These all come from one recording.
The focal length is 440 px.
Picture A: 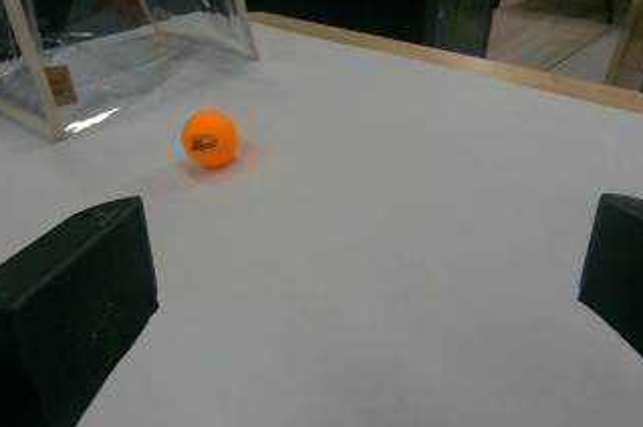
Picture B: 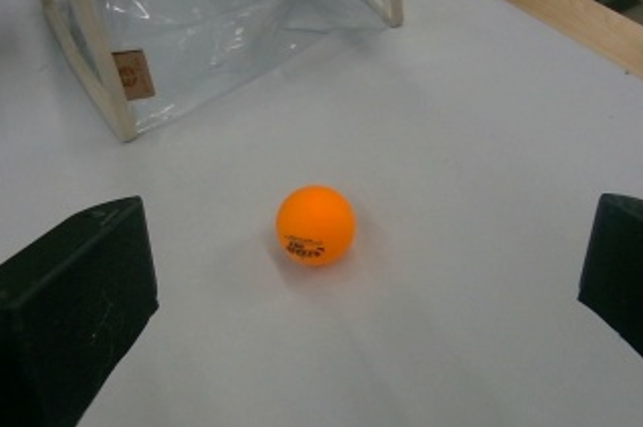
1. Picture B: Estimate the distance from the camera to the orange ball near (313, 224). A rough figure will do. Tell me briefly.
Around 8 in.
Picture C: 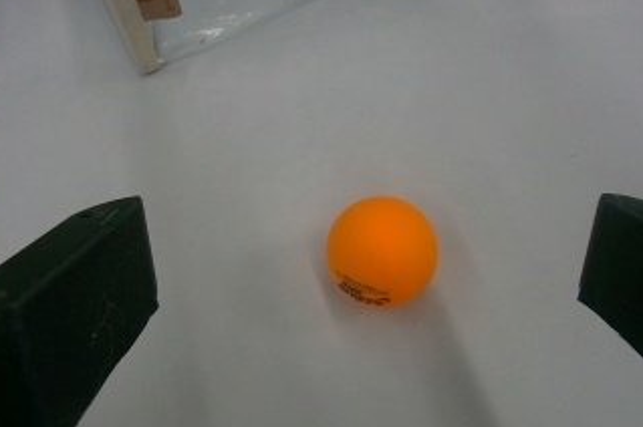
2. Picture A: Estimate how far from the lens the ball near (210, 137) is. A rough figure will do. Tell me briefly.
12 in from the camera.
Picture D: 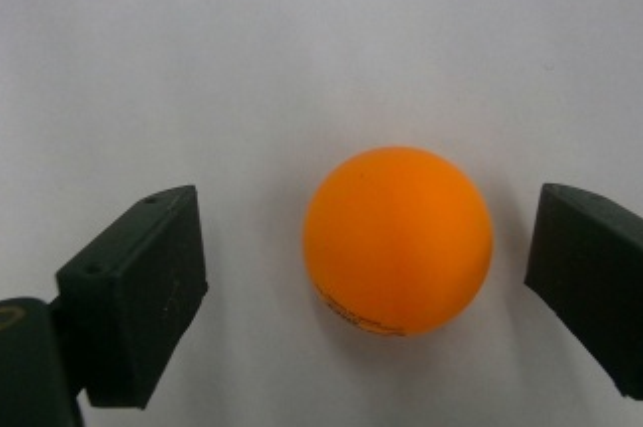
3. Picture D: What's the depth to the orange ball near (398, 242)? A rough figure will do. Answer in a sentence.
The orange ball near (398, 242) sits about 3 in away.
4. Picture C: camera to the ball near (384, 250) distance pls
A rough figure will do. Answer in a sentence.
The depth is 6 in.
